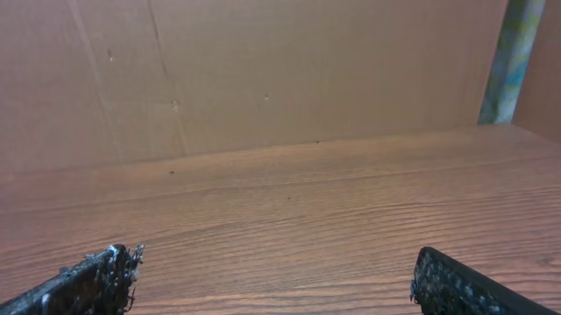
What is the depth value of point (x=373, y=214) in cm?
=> 39
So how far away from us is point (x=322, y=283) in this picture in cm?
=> 30
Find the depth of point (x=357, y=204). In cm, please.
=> 42
